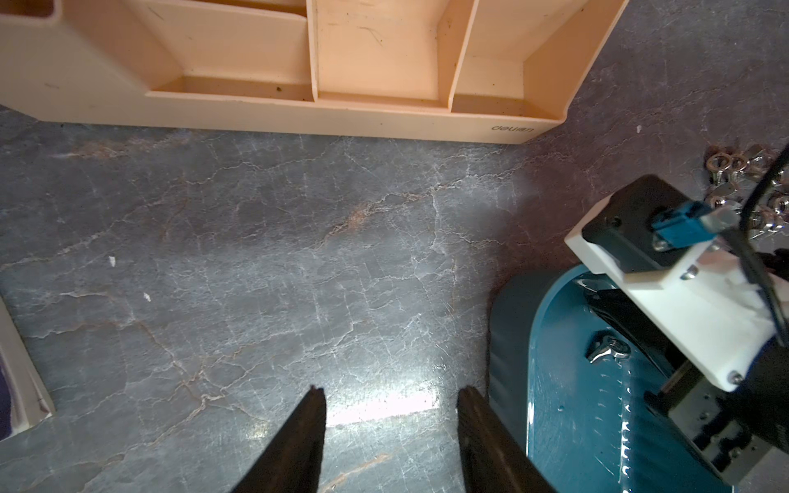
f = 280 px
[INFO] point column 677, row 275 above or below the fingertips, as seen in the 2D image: above
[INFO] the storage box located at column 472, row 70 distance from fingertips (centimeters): 22
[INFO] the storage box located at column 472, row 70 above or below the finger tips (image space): above
